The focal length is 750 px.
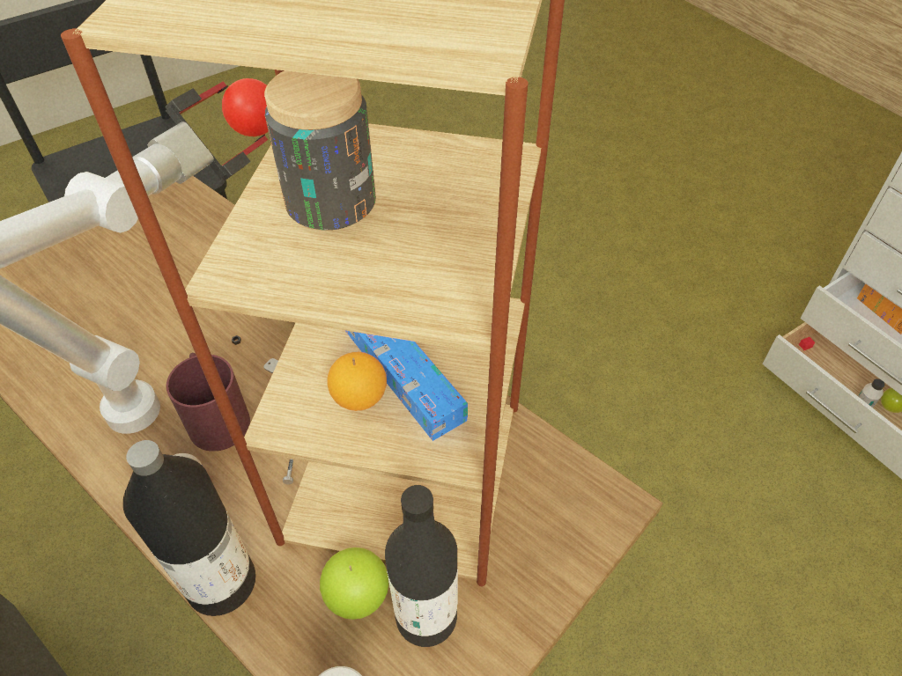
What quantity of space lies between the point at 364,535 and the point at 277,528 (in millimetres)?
112

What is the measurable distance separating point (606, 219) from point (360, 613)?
205.0cm

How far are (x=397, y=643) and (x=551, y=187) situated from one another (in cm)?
214.4

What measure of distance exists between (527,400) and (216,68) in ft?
7.03

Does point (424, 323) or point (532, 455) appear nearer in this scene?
point (424, 323)

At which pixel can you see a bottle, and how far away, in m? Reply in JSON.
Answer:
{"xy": [423, 571], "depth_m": 0.751}

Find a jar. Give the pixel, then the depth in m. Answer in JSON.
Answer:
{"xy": [321, 148], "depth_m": 0.605}

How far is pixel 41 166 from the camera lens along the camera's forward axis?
2.14m

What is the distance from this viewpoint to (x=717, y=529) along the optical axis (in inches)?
75.68

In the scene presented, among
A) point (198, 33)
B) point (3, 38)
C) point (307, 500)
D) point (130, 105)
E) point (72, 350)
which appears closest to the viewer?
point (198, 33)

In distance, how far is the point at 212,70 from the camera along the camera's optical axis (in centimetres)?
327.7

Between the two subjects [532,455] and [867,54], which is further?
[867,54]

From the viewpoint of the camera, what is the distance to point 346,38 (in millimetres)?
445

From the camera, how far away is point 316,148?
60.4 cm

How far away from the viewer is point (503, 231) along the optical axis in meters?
0.49

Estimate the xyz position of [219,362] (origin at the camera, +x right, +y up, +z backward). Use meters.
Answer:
(-0.323, -0.034, -1.052)

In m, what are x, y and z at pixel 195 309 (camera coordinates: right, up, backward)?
(-0.424, 0.048, -1.252)

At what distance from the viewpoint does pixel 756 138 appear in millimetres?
2981

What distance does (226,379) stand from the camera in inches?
42.67
